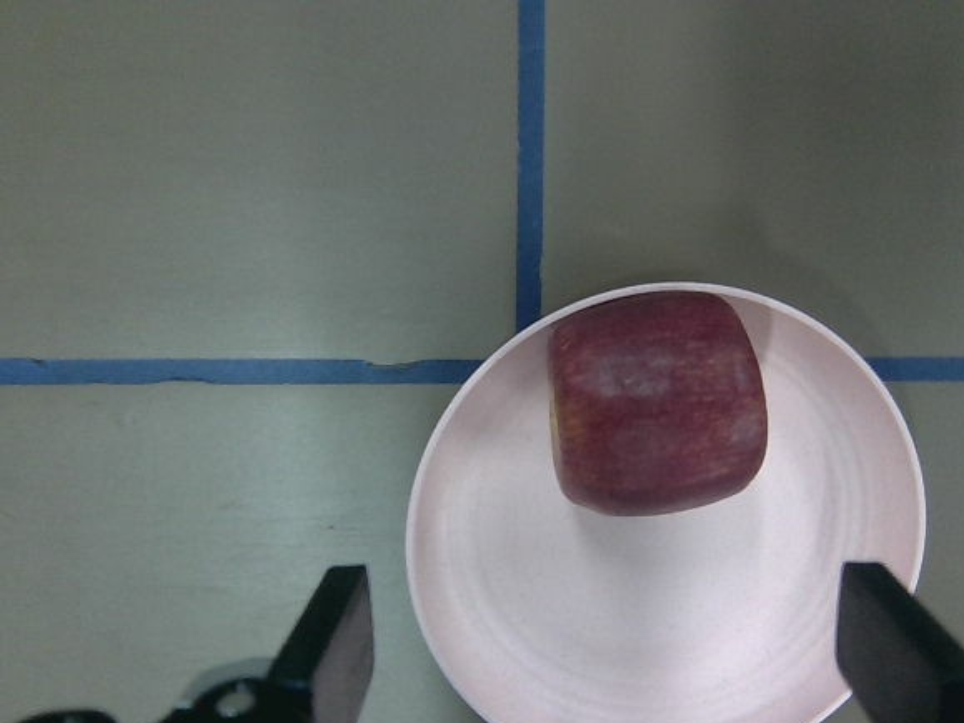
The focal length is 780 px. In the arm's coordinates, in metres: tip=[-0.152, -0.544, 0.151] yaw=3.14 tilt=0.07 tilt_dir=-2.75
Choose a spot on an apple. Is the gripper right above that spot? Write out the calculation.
Apple: pixel (660, 425)
Going straight down, the gripper lands at: (572, 475)
Error right in the picture ≈ 0.025 m
Error up in the picture ≈ 0.017 m
Picture right, in the arm's axes = (cos(yaw), sin(yaw)) = (cos(3.14), sin(3.14)) = (-1.000, 0.002)
Picture up, in the arm's axes = (-sin(yaw), cos(yaw)) = (-0.002, -1.000)
Move = error right × picture right + error up × picture up = 0.025 × (-1.000, 0.002) + 0.017 × (-0.002, -1.000) = (-0.025, -0.017) m
Goal = tip + move = (-0.152, -0.544) + (-0.025, -0.017) = (-0.177, -0.561) m
Distance to move = √((-0.025)² + (-0.017)²) = 0.030 m
Lined up (within 0.02 m)? 0.030 ≥ 0.02, so no
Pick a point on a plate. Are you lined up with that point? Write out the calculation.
Plate: pixel (626, 645)
Going straight down, the gripper lands at: (572, 475)
Error right in the picture ≈ 0.026 m
Error up in the picture ≈ -0.094 m
Picture right, in the arm's axes = (cos(yaw), sin(yaw)) = (cos(3.14), sin(3.14)) = (-1.000, 0.002)
Picture up, in the arm's axes = (-sin(yaw), cos(yaw)) = (-0.002, -1.000)
Move = error right × picture right + error up × picture up = 0.026 × (-1.000, 0.002) + (-0.094) × (-0.002, -1.000) = (-0.026, 0.094) m
Goal = tip + move = (-0.152, -0.544) + (-0.026, 0.094) = (-0.178, -0.450) m
Distance to move = √((-0.026)² + 0.094²) = 0.098 m
Lined up (within 0.02 m)? 0.098 ≥ 0.02, so no
